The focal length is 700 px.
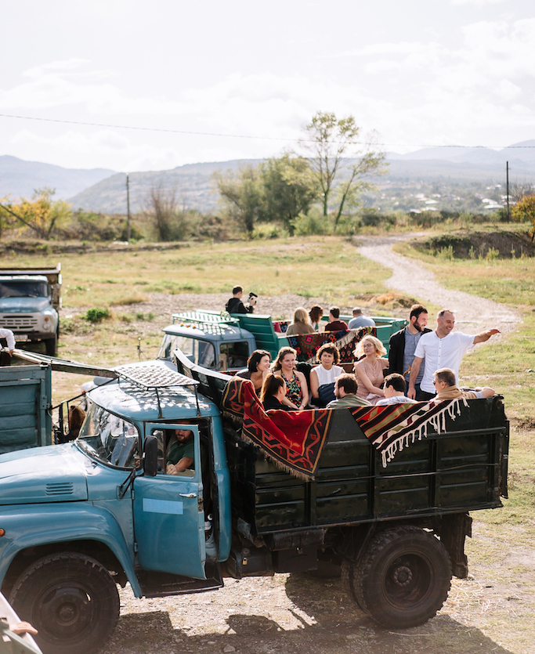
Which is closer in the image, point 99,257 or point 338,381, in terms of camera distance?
point 338,381

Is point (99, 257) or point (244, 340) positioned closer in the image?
point (244, 340)

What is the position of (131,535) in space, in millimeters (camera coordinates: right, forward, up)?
(-1020, 5254, -1568)

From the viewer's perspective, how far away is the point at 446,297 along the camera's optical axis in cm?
3116

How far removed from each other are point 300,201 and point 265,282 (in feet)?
143

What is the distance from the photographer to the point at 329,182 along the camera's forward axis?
74.8 m

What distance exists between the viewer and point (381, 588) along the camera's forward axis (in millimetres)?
5719

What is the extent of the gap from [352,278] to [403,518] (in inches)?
1257

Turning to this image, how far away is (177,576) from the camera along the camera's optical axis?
17.9 ft

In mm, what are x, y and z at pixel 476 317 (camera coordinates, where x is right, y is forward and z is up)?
(7636, 25484, 343)

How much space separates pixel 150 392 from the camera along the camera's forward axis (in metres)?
5.69

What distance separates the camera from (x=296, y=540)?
17.9 ft

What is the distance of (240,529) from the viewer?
5535 millimetres

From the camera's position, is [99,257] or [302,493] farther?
[99,257]

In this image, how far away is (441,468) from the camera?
5844 millimetres

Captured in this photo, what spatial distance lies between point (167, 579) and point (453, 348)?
422 centimetres

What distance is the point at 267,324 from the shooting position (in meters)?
11.5

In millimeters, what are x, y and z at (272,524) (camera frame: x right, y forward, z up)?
(42, 5344, -1511)

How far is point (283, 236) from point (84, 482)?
64398 millimetres

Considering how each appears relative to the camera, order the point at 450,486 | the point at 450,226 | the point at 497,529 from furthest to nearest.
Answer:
1. the point at 450,226
2. the point at 497,529
3. the point at 450,486

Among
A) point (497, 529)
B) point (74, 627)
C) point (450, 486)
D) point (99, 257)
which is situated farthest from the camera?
point (99, 257)

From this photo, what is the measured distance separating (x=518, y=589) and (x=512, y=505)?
2.21 meters

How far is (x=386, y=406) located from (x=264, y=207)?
74096 millimetres
